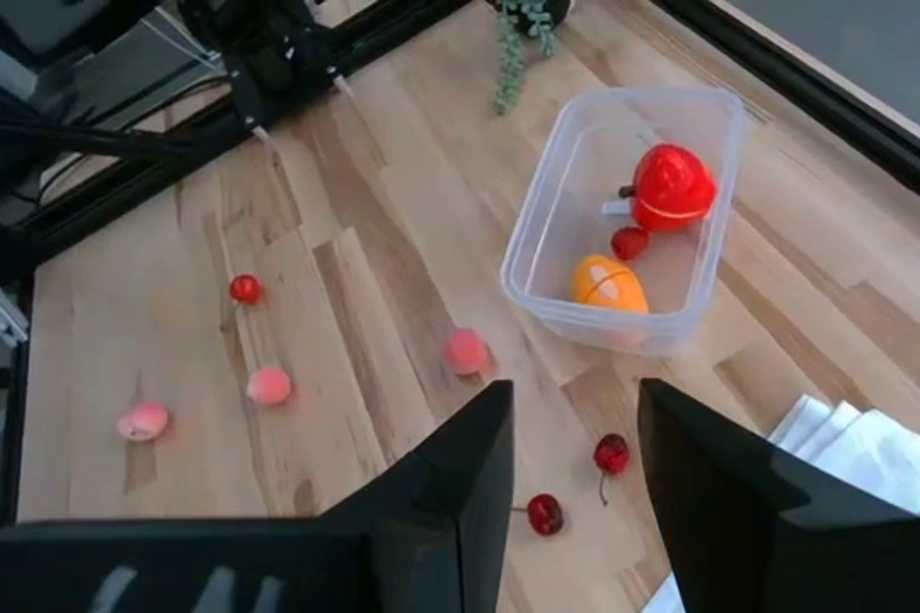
- right or left: which way should the orange toy fruit seen at (609, 288) be moved, in this photo, to come into line with the gripper?
= left
- Is advancing the gripper 0.42 meters too little to take its fingertips up to the cherry seen at (612, 450)? Yes or no?
= No.
- Tell me whether the orange toy fruit seen at (609, 288) needs to go down or up in the image to reach the cherry seen at (612, 450).
= down
- Should the cherry seen at (612, 450) go left or right, in this view, to end up in line with the gripper?
= left
